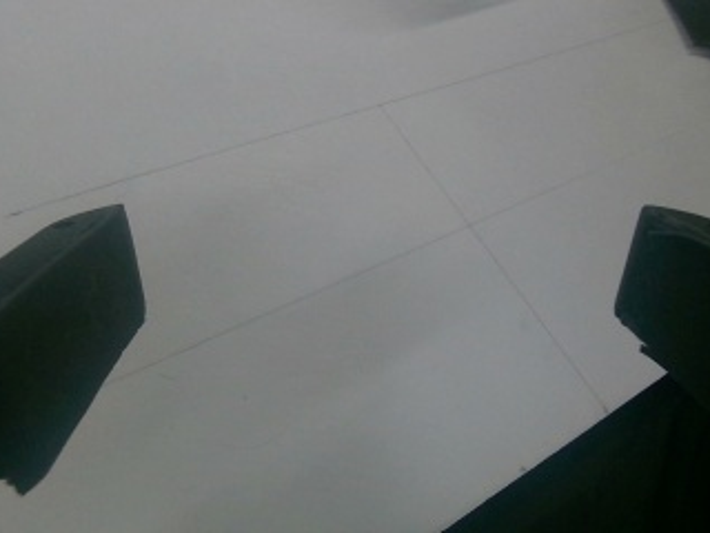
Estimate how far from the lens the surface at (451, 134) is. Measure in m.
approx. 0.282 meters
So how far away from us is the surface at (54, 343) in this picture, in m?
approx. 0.063 meters
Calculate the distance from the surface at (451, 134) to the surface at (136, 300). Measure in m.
approx. 0.235 meters
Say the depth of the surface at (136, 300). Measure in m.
approx. 0.083 meters
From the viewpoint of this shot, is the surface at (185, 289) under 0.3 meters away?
yes
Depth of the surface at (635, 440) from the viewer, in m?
approx. 0.208 meters
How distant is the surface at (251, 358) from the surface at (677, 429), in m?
approx. 0.188 meters
